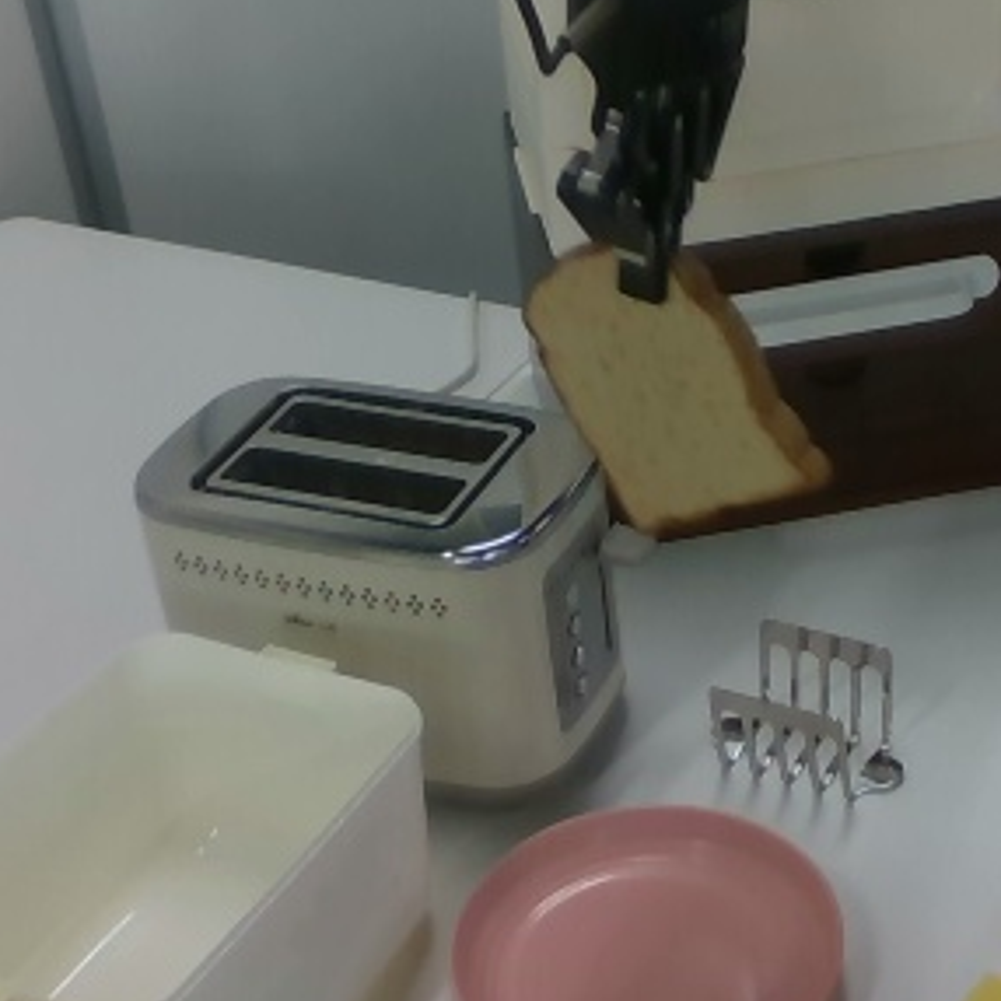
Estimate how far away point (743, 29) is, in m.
0.861
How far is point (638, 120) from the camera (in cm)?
86.5
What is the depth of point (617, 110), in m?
0.864
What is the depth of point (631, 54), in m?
0.845
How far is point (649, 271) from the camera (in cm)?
94.5
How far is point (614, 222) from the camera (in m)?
0.879
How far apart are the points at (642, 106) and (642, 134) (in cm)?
1.4
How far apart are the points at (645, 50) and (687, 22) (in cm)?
2.0
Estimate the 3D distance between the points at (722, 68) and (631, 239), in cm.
8.4
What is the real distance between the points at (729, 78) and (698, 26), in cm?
10.2
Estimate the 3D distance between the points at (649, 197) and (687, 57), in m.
0.081
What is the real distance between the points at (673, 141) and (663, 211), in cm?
4.3
